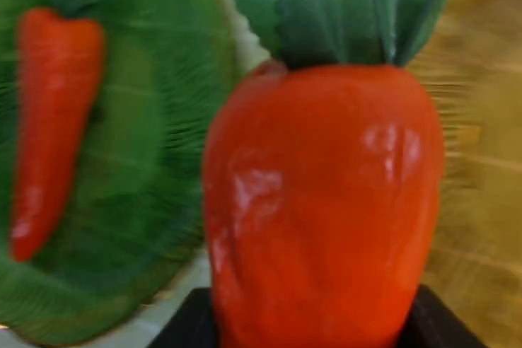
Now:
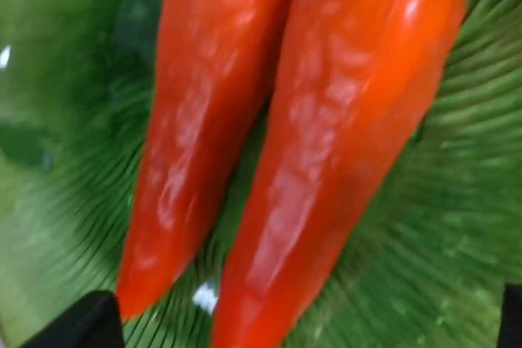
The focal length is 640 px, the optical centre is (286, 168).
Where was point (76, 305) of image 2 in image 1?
on the gripper
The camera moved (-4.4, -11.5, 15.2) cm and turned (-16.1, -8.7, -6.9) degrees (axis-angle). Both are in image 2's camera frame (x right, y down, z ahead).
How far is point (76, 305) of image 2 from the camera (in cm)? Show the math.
Match in image 1: it moves with the camera, so can't triangulate
Depth ≈ 10.9 cm
